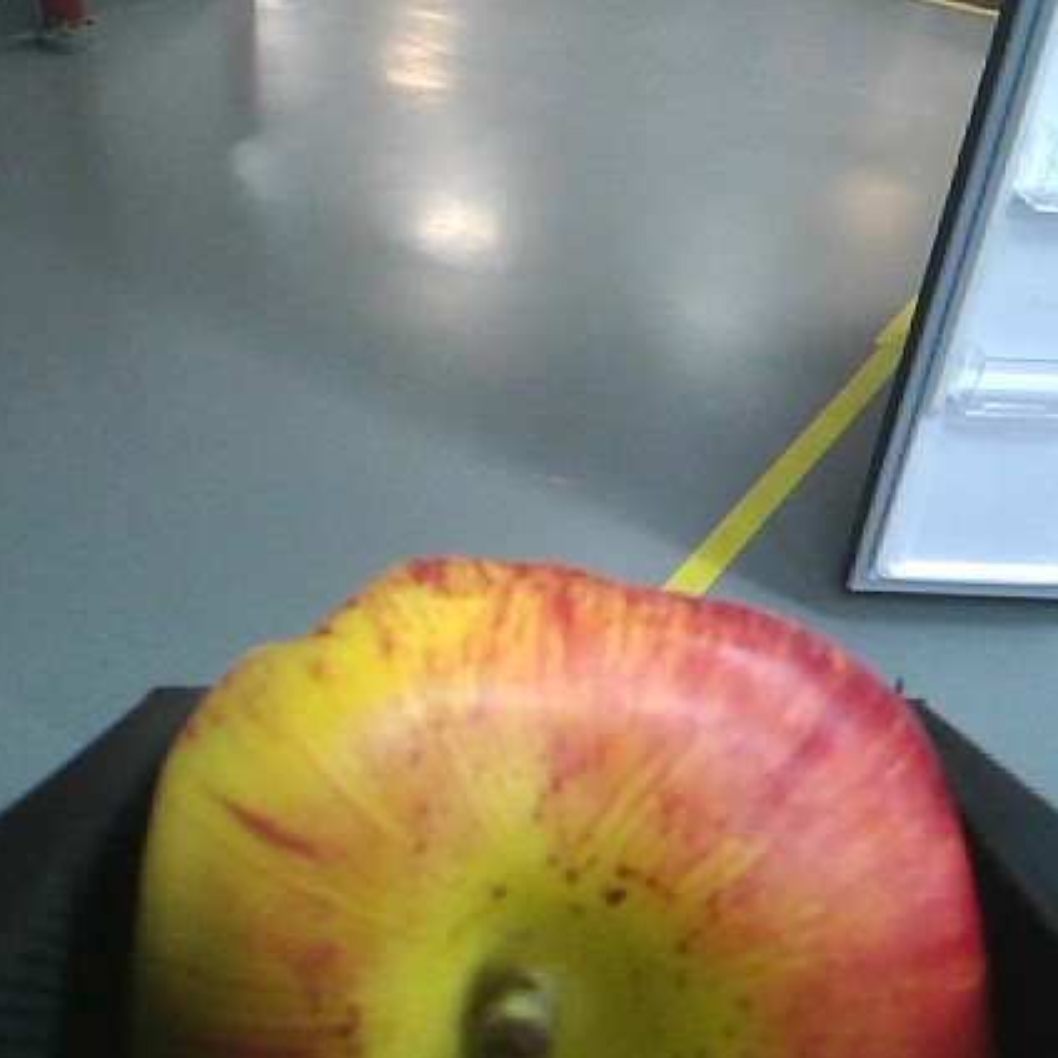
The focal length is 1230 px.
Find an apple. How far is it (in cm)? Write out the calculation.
Location: (572, 817)
Edge pixels: (148, 835), (959, 835)
Size in the image = 959 - 148 = 811 px
Actual size ≈ 5.8 cm
Distance from the camera = focal length * actual size / size in the image = 1230 * 5.8 / 811 = 8.8 cm
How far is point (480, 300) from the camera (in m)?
2.470
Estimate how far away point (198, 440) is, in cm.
203.3
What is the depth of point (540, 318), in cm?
242.1
